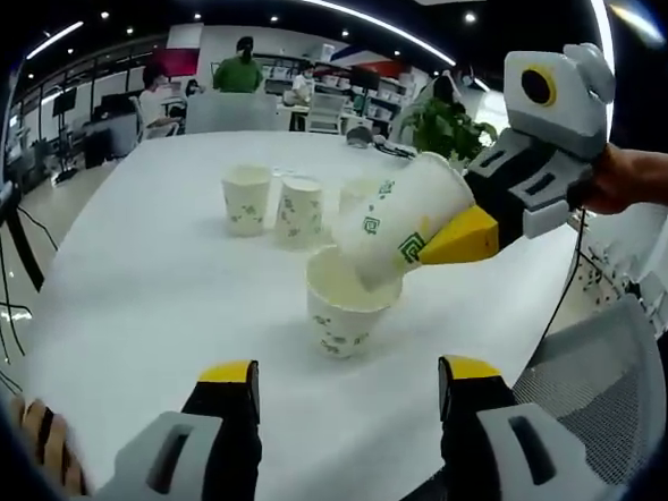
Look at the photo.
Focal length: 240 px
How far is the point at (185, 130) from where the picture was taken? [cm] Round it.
82 cm
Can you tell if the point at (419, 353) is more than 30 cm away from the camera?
No
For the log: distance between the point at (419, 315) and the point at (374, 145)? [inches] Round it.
41 in
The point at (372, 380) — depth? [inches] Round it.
8 in
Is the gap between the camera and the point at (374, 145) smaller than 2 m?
Yes
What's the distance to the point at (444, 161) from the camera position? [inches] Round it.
5 in
